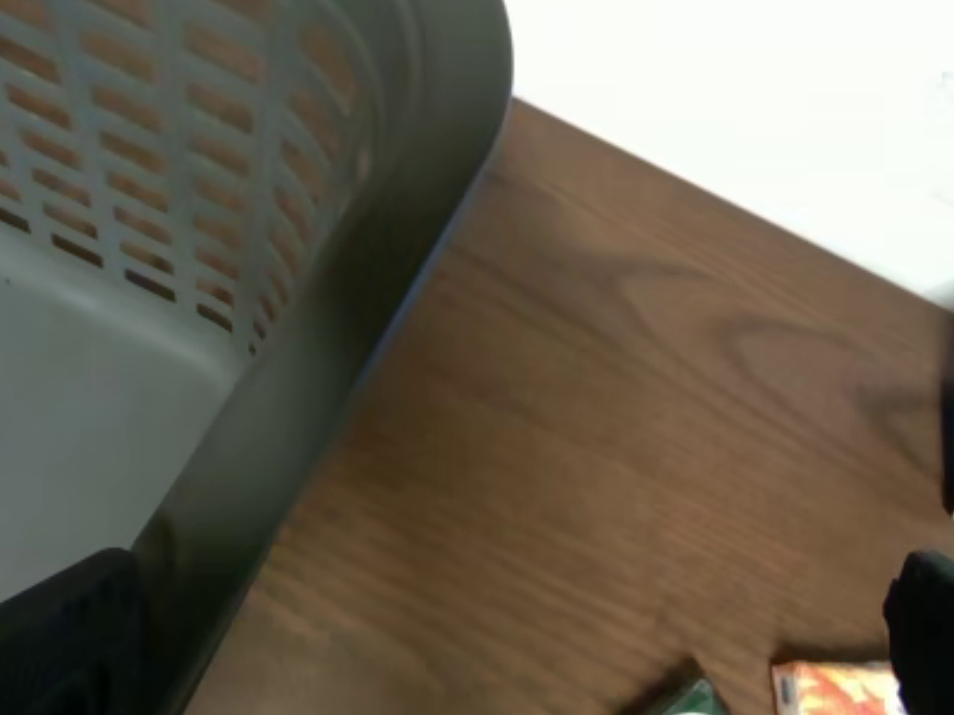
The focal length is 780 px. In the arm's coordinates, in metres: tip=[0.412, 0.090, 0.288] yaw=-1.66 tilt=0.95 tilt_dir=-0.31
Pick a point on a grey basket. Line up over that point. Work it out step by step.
Grey basket: pixel (123, 108)
Spot straight below the gripper: (313, 678)
Gap right in the image ≈ -0.094 m
Gap up in the image ≈ 0.169 m
Image right, in the arm's axes = (cos(yaw), sin(yaw)) = (cos(-1.66), sin(-1.66)) = (-0.089, -0.996)
Image up, in the arm's axes = (-sin(yaw), cos(yaw)) = (0.996, -0.089)
Move = gap right × image right + gap up × image up = -0.094 × (-0.089, -0.996) + 0.169 × (0.996, -0.089) = (0.177, 0.079) m
Goal = tip + move = (0.412, 0.090) + (0.177, 0.079) = (0.589, 0.169) m
Length of the move = √(0.177² + 0.079²) = 0.194 m
Already lined up (within 0.02 m)? 0.194 ≥ 0.02, so no
